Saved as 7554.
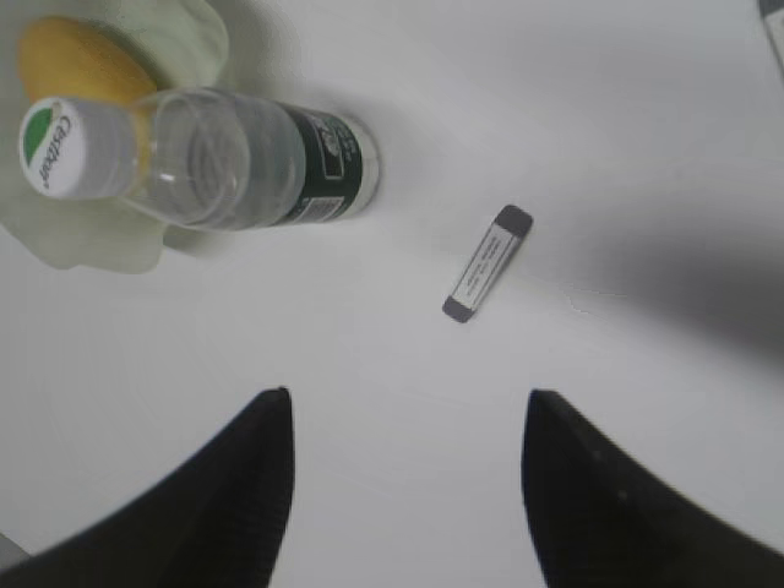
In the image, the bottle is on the left.
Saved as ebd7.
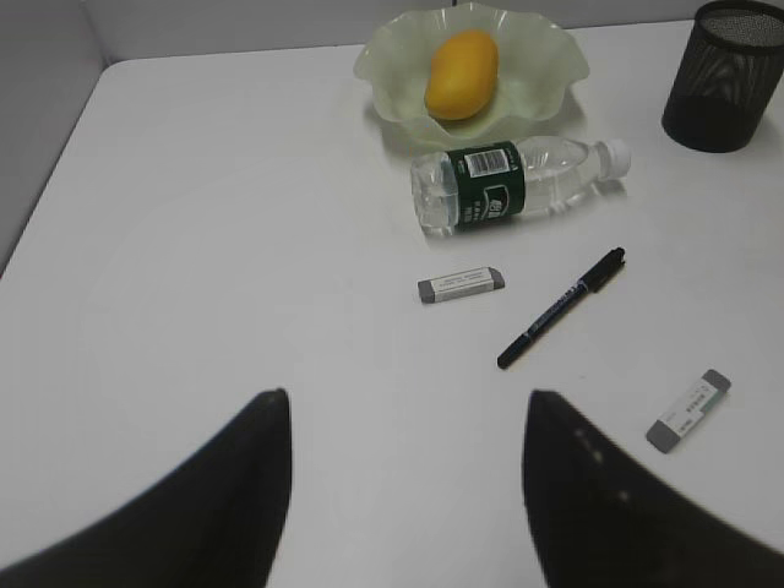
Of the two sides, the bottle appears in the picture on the right.
